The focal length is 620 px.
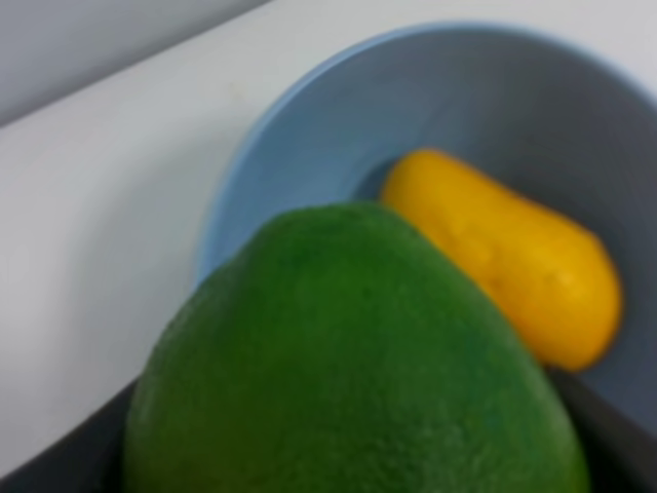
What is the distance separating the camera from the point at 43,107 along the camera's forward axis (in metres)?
0.348

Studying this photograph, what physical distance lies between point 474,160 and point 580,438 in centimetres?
18.7

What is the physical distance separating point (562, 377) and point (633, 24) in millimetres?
329

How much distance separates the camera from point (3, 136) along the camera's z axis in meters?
0.306

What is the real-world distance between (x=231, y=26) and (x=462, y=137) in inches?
5.98

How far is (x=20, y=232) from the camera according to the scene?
0.292m

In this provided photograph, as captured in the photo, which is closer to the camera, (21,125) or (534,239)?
(534,239)

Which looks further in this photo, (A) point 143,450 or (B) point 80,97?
(B) point 80,97

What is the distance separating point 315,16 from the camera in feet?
1.131

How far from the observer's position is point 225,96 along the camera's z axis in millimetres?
324

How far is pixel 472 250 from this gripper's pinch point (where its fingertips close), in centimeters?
11.5

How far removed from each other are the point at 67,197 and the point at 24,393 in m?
0.092

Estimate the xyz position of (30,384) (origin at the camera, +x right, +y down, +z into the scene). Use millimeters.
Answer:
(-130, 58, 270)

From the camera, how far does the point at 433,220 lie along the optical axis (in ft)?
0.755

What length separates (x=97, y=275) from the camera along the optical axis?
29.0 cm

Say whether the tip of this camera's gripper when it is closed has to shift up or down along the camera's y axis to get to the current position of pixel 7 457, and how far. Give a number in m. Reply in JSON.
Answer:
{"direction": "down", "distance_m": 0.055}

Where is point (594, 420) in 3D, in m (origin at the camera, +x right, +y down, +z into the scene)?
(0.040, 0.026, 0.096)

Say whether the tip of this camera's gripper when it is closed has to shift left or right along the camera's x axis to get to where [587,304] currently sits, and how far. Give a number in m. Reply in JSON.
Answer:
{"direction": "right", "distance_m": 0.085}

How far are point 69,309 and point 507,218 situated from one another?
195 millimetres

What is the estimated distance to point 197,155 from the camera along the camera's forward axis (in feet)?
1.028

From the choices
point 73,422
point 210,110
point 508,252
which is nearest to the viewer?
point 508,252

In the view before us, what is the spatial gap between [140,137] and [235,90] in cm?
5.4

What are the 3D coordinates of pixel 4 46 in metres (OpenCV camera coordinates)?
(-0.163, -0.100, 0.310)

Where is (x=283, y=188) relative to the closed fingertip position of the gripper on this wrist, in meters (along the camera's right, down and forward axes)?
(-0.023, -0.055, 0.122)

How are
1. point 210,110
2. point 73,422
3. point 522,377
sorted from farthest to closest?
point 210,110
point 73,422
point 522,377

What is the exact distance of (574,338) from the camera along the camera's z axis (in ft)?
0.719

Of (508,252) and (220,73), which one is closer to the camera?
(508,252)
